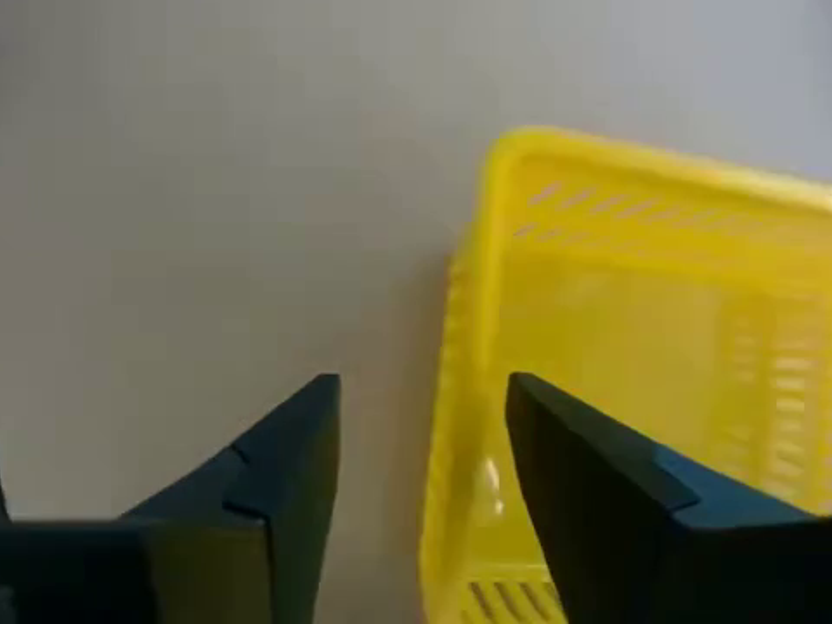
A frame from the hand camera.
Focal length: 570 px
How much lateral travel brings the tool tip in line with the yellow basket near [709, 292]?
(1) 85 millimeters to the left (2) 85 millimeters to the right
2

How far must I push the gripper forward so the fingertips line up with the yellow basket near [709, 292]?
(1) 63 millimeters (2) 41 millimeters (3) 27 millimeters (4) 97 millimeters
1

